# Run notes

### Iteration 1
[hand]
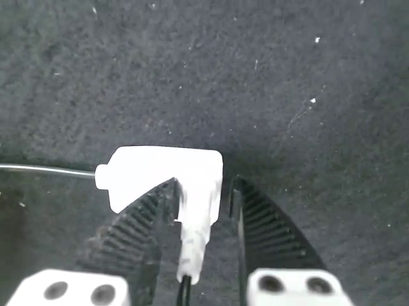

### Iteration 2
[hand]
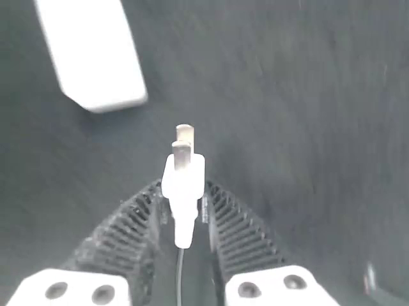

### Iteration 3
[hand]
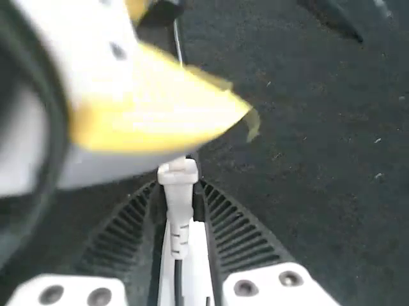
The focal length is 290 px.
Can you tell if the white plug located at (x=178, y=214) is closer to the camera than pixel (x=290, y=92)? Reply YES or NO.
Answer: YES.
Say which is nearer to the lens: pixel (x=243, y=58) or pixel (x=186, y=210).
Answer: Pixel (x=186, y=210).
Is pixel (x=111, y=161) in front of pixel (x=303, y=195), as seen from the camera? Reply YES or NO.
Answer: YES.
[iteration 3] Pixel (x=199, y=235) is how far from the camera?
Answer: Approximately 15.0 centimeters.
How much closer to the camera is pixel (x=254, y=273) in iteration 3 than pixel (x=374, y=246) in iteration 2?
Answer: 10.1 centimeters.
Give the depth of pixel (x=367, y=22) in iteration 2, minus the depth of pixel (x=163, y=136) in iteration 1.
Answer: 2.5 centimeters.
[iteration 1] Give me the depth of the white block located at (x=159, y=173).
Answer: Approximately 13.0 centimeters.
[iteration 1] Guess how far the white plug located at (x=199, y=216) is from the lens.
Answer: Approximately 12.1 centimeters.
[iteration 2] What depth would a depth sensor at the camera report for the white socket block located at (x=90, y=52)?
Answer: Approximately 13.8 centimeters.
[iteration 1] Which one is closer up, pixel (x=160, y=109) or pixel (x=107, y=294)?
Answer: Pixel (x=107, y=294).
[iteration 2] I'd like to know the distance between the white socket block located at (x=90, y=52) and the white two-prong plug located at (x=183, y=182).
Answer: Approximately 7.8 centimeters.
